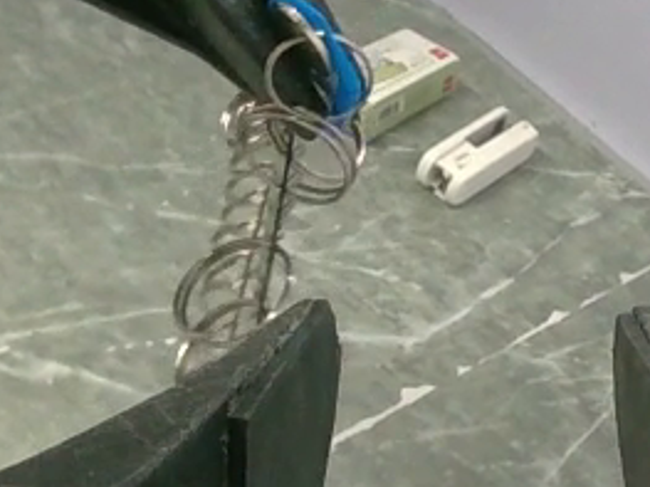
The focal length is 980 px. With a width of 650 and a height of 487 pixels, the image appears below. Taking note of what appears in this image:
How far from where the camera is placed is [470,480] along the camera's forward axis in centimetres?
51.8

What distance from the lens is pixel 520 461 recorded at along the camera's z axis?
1.737 feet

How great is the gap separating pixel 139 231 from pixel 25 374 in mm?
118

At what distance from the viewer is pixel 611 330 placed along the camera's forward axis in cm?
61.1

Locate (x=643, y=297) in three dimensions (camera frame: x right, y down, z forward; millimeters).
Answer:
(216, 38, 638)

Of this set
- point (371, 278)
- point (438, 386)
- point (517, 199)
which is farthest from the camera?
point (517, 199)

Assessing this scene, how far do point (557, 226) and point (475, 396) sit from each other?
176 millimetres

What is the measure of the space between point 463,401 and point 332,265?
4.83 inches

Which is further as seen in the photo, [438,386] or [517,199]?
[517,199]

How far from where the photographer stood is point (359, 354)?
0.569m

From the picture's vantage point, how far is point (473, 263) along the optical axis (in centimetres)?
63.8

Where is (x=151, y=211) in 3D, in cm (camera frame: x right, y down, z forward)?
(-10.3, -2.0, 62.9)

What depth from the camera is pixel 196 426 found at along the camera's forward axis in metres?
0.097

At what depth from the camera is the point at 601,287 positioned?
0.640 m

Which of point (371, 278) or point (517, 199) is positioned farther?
point (517, 199)

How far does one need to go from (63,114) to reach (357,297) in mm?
239

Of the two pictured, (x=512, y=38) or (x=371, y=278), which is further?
(x=512, y=38)

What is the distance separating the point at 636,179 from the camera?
0.736 m

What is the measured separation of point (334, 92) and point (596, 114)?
2.143 ft

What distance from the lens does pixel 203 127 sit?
0.700 m

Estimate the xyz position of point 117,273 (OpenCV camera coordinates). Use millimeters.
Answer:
(-115, 16, 587)

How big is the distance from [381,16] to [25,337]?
43.7 centimetres

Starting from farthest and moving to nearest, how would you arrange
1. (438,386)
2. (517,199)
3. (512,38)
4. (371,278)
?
(512,38)
(517,199)
(371,278)
(438,386)
